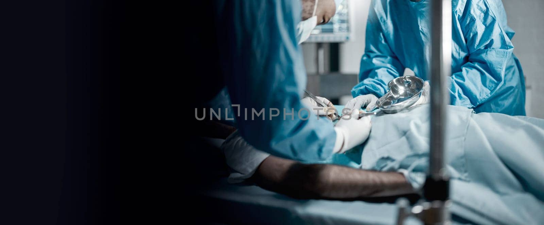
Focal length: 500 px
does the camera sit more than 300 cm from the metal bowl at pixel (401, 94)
no
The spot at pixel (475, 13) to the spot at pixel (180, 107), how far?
~127.4 cm
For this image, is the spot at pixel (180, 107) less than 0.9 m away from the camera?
no
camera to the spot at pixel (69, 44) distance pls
~112.8 cm
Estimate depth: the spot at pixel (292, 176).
~131.9 cm
